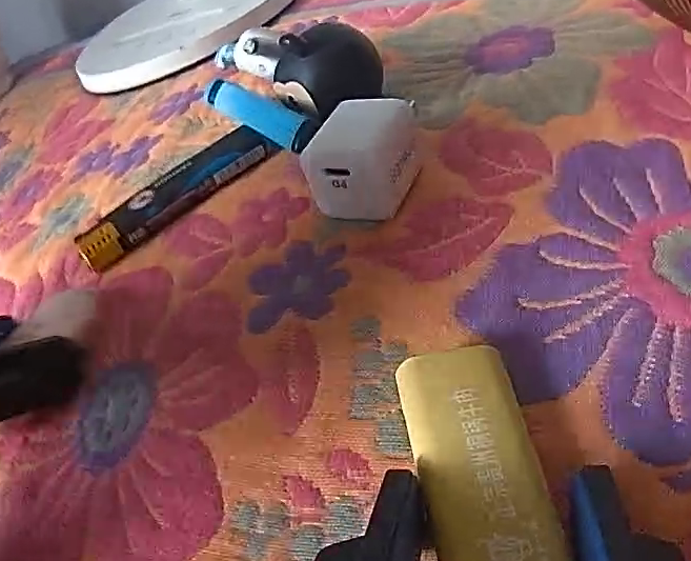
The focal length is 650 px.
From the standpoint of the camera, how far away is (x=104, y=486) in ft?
0.506

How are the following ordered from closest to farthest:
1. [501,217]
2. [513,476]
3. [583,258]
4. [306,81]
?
1. [513,476]
2. [583,258]
3. [501,217]
4. [306,81]

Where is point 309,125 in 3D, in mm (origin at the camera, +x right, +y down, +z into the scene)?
(-13, -50, 208)

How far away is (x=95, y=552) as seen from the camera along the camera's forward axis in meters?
0.141

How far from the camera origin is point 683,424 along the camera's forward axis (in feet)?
0.382

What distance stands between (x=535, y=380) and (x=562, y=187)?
0.222 feet

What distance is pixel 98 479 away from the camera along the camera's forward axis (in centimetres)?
15.7

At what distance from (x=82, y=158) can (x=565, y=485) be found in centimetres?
27.6

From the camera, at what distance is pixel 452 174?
0.652ft

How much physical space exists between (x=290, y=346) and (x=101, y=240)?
0.095 meters

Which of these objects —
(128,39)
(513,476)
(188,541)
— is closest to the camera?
(513,476)

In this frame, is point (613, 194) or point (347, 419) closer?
point (347, 419)

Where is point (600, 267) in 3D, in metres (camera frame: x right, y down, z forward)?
(0.063, -0.004, 0.153)

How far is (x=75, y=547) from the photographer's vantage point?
0.470 feet

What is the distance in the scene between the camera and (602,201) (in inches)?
6.67

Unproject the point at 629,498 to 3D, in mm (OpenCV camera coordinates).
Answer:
(53, 42, 110)

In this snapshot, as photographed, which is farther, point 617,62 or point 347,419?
point 617,62

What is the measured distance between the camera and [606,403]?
0.415ft

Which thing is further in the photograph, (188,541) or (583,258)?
(583,258)

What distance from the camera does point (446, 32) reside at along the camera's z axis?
281 mm

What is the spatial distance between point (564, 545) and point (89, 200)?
237 millimetres

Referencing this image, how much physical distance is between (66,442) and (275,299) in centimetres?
7.4

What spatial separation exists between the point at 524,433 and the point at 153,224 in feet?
0.513
